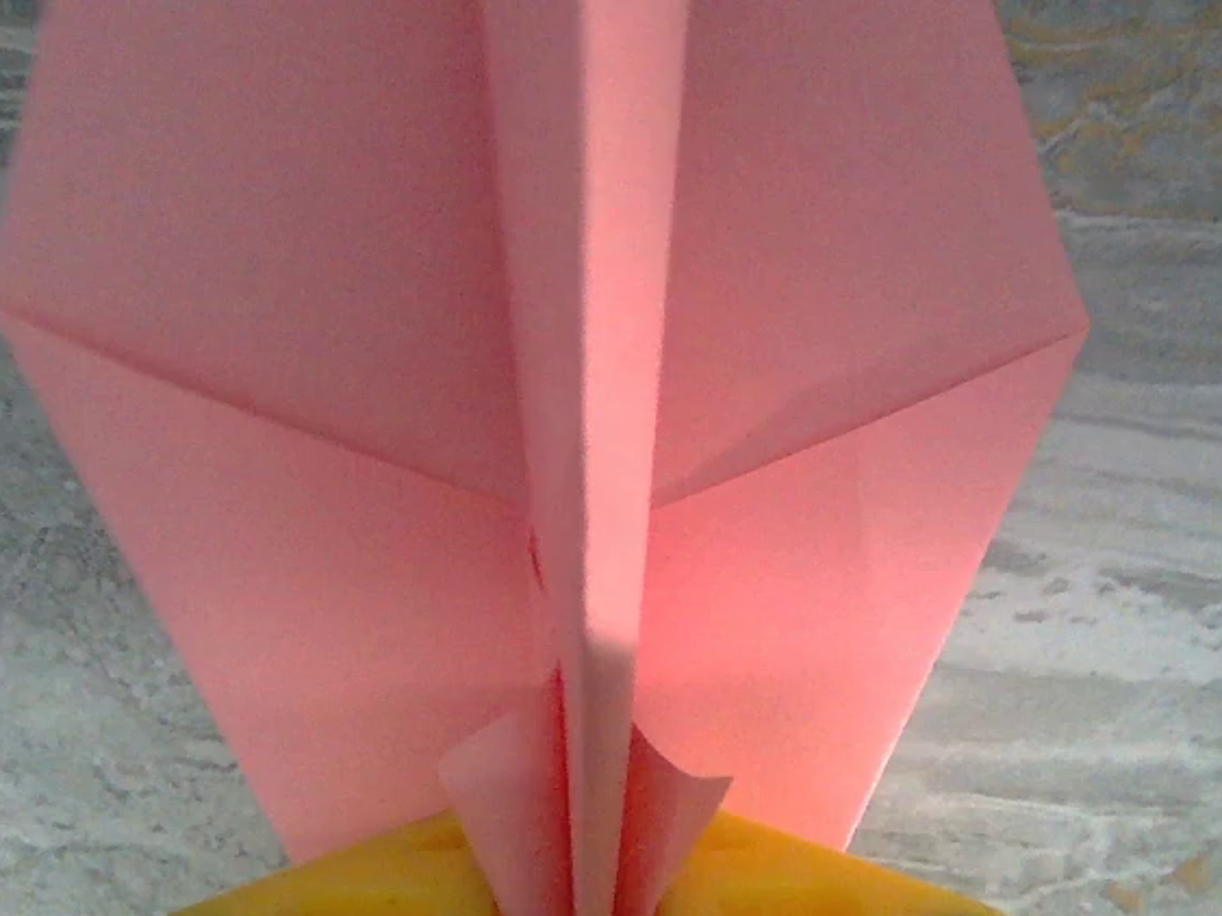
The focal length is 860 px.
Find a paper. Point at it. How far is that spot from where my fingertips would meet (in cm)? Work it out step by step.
Where the fingertips would meet: at (574, 842), depth ≈ 9.3 cm
Paper: at (535, 378), depth ≈ 8.6 cm
Forward = object depth - fingertip depth = 8.6 - 9.3 = -0.7 cm
Right of the fingertips ≈ -0.4 cm
Down from the fingertips ≈ -4.9 cm
Straight-line distance = √(forward² + right² + down²) = √((-0.7)² + (-0.4)² + (-4.9)²) = 5.0 cm
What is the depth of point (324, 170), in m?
0.085
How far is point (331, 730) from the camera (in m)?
0.092
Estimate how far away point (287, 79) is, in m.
0.084
